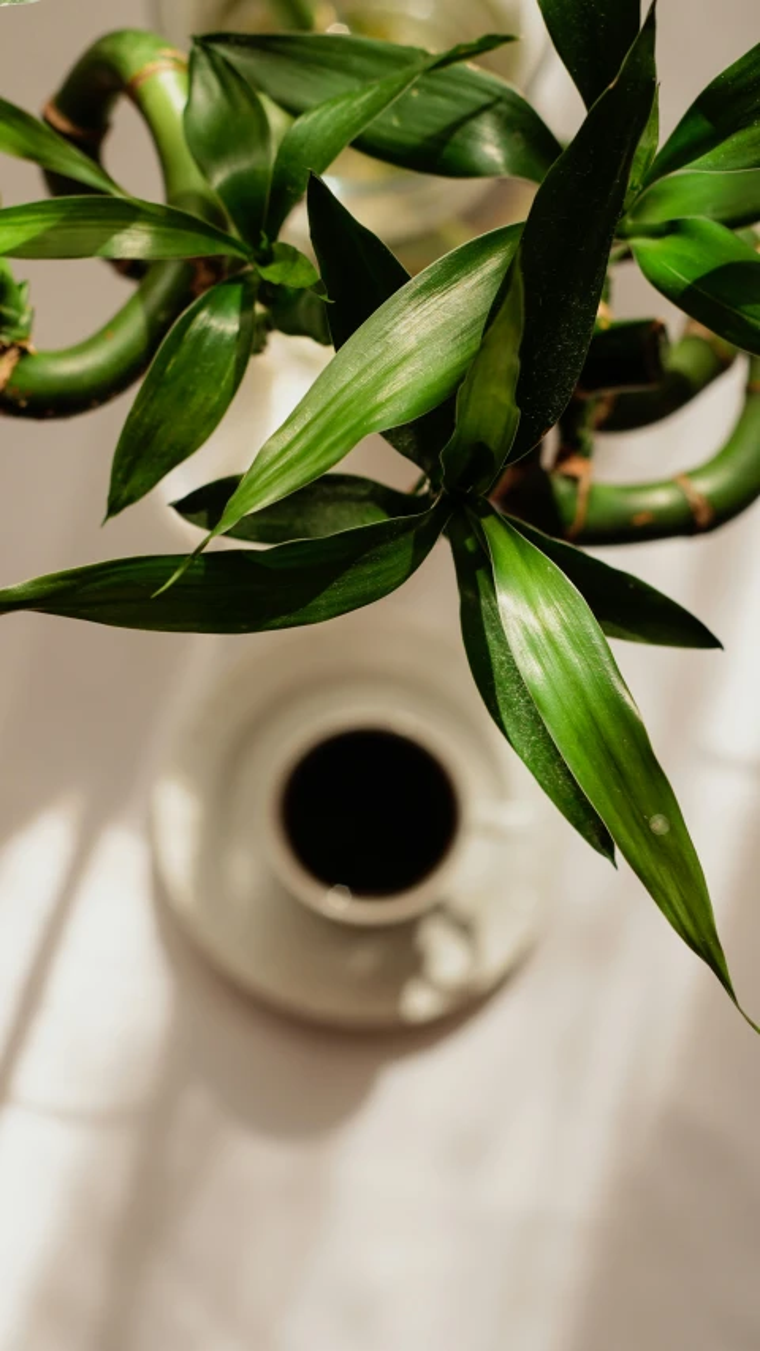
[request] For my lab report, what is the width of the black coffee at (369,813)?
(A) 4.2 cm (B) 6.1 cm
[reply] B
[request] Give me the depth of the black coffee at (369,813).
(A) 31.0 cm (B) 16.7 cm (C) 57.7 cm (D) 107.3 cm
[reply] C
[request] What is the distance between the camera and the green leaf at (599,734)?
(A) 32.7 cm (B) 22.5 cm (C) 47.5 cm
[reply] A
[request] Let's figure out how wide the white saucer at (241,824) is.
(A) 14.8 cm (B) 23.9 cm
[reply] A
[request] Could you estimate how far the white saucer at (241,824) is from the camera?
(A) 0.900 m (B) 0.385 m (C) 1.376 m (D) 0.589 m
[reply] D
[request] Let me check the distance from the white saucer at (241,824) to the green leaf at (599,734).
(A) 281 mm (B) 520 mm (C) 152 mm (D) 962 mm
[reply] A
